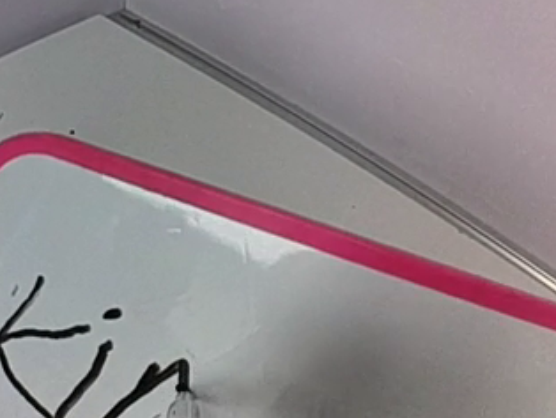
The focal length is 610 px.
Operator: What depth does the camera see the spot at (551, 116) at? Measure in mm. Tell me briefly.
Robot: Maybe 453mm.
Operator: How long would a straight line from the spot at (362, 50) to the spot at (193, 397) be? Measure in mm. Tell me briefly.
Robot: Best guess: 447mm.
Operator: Compute the depth of the spot at (339, 208) in camera coordinates. Measure in mm. Tell me briefly.
Robot: 509mm or so.
Operator: the depth at the spot at (362, 50)? Measure in mm. Answer in a sentence.
Robot: The depth is 543mm.
Operator: Depth reading at the spot at (193, 397)? Measure in mm. Tell me briefly.
Robot: About 152mm.
Operator: Quick sanity check: the spot at (484, 215) more than 1300mm out from the camera?
Robot: No
